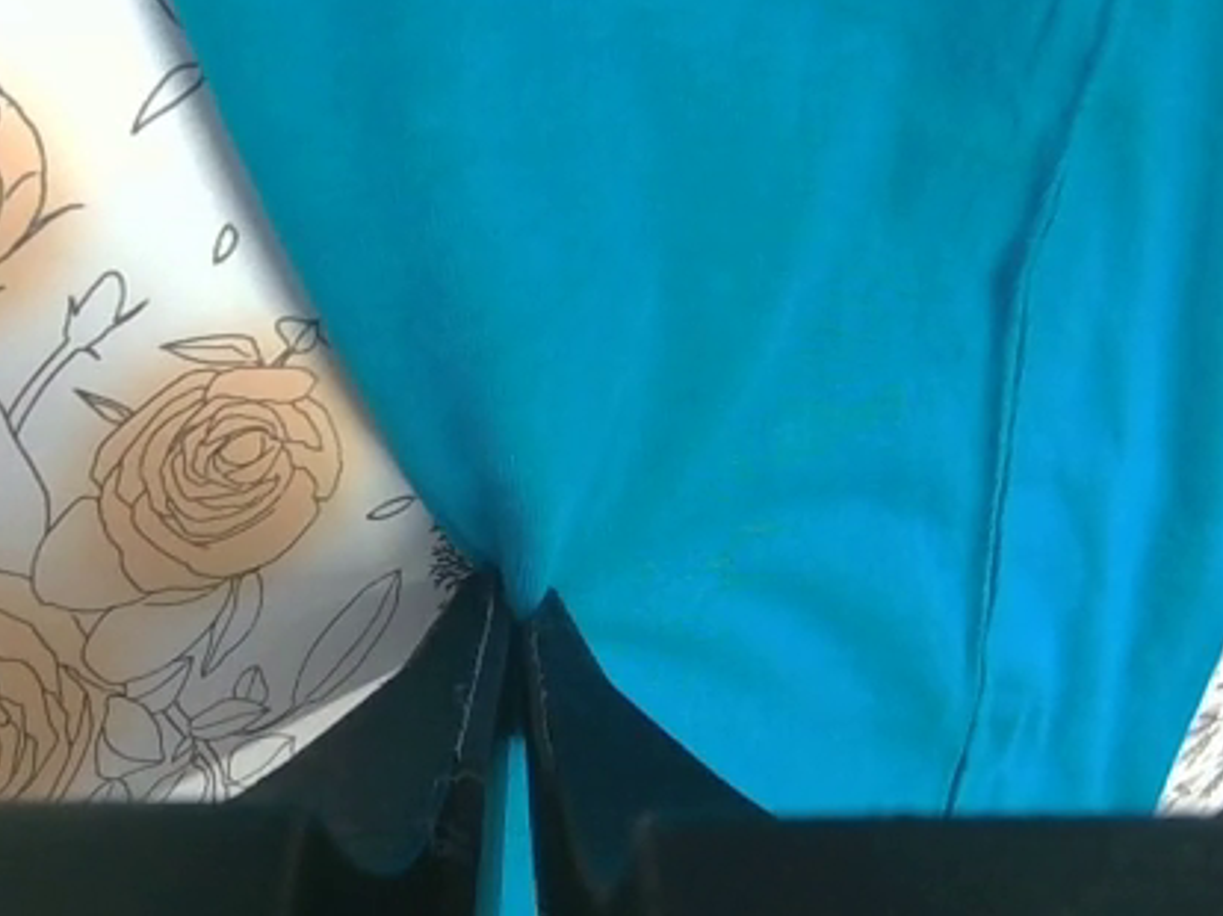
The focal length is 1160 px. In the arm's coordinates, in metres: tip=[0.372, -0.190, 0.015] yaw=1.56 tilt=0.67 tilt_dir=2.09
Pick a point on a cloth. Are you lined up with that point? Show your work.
Cloth: pixel (799, 161)
Where the gripper would land if it went straight down: (499, 598)
Error right in the image ≈ 0.045 m
Error up in the image ≈ 0.050 m
Image right, in the arm's axes = (cos(yaw), sin(yaw)) = (cos(1.56), sin(1.56)) = (0.011, 1.000)
Image up, in the arm's axes = (-sin(yaw), cos(yaw)) = (-1.000, 0.011)
Move = error right · image right + error up · image up = 0.045 · (0.011, 1.000) + 0.050 · (-1.000, 0.011) = (-0.050, 0.046) m
New position = tip + move = (0.372, -0.190) + (-0.050, 0.046) = (0.322, -0.144) m
Length of the move = √((-0.050)² + 0.046²) = 0.068 m
Lined up (within 0.02 m)? 0.068 ≥ 0.02, so no
